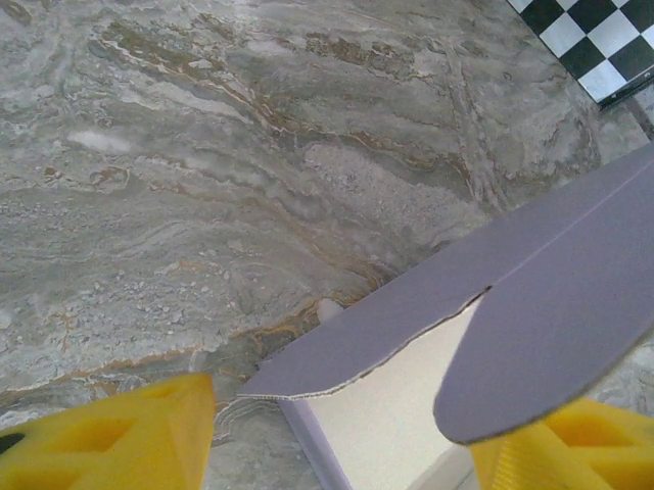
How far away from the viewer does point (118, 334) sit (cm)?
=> Estimated at 21.5 cm.
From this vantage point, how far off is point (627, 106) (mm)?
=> Maybe 577 mm.
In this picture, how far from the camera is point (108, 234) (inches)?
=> Looks like 9.0 in.
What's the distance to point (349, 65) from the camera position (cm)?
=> The depth is 36.2 cm.
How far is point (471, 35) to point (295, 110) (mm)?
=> I get 281 mm.
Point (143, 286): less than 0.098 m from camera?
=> no
